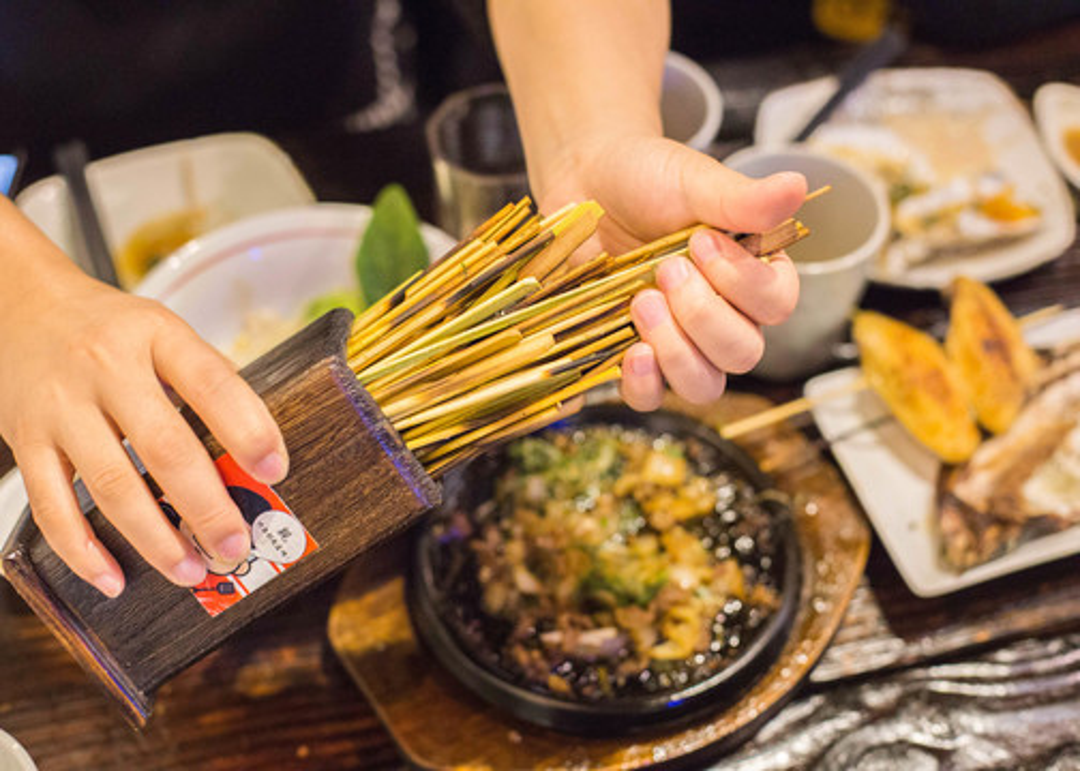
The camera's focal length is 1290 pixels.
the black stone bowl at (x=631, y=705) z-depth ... 21.8 inches
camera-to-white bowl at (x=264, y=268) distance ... 27.6 inches
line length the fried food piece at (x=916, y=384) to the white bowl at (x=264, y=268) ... 13.7 inches
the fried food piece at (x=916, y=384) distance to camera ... 25.4 inches
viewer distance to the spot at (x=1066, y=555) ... 24.5 inches
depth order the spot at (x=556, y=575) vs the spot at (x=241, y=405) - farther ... The spot at (x=556, y=575)
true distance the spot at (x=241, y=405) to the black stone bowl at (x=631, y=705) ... 8.8 inches
